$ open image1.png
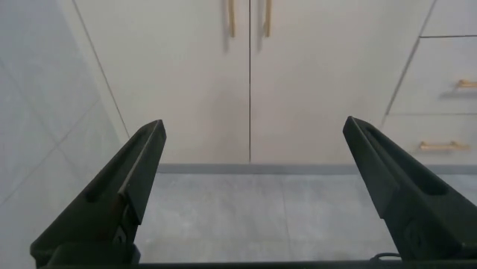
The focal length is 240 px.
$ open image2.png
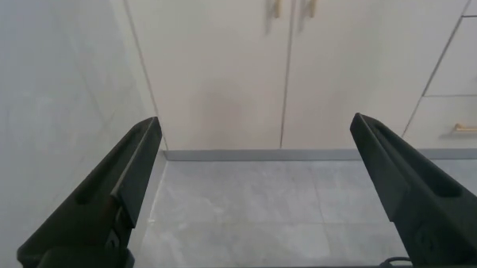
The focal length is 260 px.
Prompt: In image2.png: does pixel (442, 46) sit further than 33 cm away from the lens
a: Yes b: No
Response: a

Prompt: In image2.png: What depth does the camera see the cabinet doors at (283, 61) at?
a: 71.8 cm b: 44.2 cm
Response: a

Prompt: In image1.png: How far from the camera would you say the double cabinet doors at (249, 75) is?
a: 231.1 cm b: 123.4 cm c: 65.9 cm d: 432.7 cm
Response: c

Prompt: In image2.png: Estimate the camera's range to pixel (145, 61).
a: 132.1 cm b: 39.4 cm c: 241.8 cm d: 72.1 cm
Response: d

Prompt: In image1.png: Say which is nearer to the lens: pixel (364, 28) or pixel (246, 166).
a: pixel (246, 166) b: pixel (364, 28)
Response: b

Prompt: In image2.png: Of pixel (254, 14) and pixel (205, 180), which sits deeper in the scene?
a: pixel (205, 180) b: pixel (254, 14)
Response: a

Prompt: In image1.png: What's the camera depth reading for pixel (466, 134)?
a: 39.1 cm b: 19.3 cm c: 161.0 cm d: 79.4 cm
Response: d

